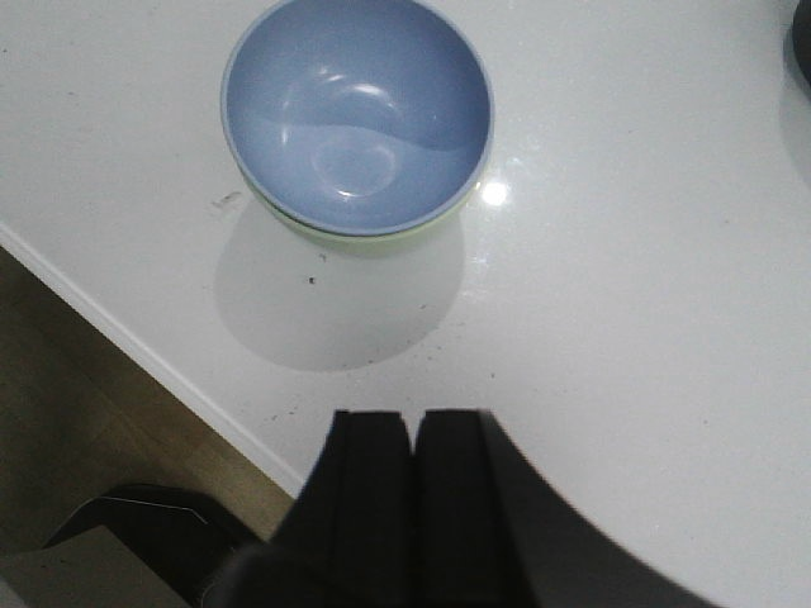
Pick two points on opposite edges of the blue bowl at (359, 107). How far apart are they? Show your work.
Real span ≈ 13.4 cm
Edge pixels: (222, 118), (491, 118)
Apparent span = 491 − 222 = 269 px
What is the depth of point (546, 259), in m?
0.359
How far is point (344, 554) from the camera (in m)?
0.079
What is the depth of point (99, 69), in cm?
41.1
